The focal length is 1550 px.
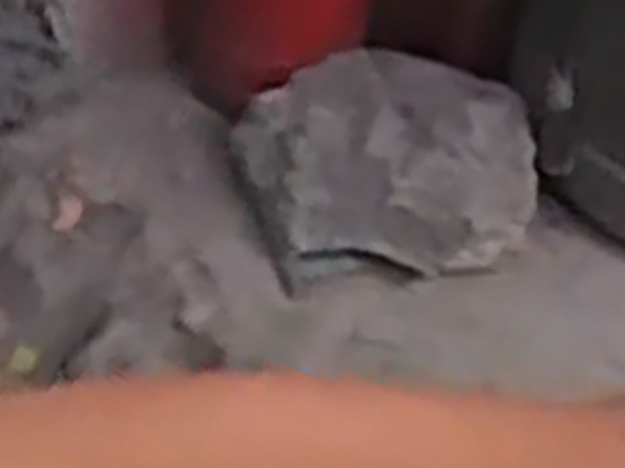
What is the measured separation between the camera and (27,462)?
14.31 inches

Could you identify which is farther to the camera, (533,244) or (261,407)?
(533,244)

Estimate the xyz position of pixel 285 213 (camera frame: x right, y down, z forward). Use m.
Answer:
(-0.017, -0.012, 0.963)

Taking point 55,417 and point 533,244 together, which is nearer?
point 55,417

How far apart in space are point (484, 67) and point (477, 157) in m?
0.058

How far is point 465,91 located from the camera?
0.971 metres

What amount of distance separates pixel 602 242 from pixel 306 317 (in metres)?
0.192

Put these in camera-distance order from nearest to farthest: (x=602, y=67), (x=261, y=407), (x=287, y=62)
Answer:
(x=261, y=407), (x=602, y=67), (x=287, y=62)

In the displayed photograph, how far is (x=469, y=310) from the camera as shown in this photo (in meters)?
0.973

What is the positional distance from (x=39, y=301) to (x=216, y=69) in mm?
198

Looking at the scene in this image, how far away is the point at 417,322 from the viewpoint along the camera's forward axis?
3.190 feet

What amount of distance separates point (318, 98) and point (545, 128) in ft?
0.466

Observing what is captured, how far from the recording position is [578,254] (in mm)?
988

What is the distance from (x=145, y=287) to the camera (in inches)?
39.21

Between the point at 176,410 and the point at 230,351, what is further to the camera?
the point at 230,351

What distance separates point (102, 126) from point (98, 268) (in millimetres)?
95

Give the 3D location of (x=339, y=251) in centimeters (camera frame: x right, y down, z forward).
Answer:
(1.7, 1.1, 97.2)

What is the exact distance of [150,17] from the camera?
1031 millimetres

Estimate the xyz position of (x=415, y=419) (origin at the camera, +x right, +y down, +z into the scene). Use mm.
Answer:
(24, 43, 355)

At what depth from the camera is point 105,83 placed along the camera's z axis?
1046mm

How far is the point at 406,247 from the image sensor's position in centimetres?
96.3

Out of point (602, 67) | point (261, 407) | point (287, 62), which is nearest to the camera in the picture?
point (261, 407)

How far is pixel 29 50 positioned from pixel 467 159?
296 millimetres
